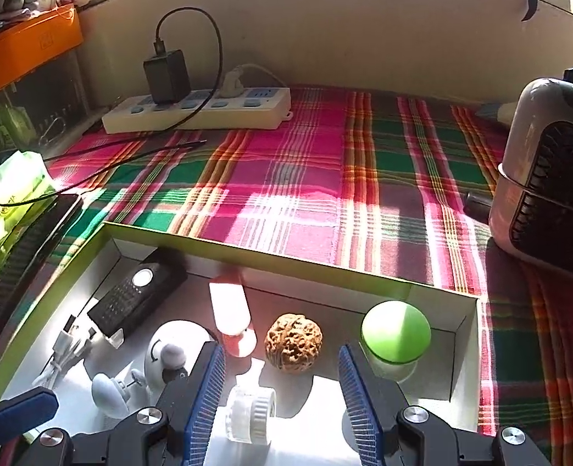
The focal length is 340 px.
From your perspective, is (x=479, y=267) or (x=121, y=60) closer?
(x=479, y=267)

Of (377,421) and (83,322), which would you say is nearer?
(377,421)

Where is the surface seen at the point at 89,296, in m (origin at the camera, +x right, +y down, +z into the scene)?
(-0.139, 0.042, 0.206)

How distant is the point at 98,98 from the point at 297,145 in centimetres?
42.1

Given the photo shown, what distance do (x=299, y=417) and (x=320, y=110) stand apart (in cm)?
35.1

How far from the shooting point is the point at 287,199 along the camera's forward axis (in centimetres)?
27.1

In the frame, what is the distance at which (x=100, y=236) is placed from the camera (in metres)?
0.211

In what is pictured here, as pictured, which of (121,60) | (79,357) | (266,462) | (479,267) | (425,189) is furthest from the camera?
(121,60)

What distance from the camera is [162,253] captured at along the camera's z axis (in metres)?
0.204

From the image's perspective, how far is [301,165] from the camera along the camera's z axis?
30.5 cm

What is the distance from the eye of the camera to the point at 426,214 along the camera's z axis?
0.821ft

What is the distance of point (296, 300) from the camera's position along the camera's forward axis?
19.7 cm

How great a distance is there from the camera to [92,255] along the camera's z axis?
206 mm

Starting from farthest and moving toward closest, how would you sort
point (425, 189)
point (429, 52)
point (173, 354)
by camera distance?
point (429, 52) → point (425, 189) → point (173, 354)

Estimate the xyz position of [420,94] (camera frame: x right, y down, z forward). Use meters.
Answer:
(0.192, -0.203, 0.432)

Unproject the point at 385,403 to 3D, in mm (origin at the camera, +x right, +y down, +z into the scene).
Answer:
(27, 45, 80)

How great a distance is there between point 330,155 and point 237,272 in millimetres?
172

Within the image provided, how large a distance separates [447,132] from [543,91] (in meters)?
0.220

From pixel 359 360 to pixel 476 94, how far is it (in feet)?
1.509

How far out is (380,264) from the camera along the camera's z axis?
0.217 meters

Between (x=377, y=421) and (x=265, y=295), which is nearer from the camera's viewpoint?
(x=377, y=421)

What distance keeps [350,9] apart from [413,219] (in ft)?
1.035

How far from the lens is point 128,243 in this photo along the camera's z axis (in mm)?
220
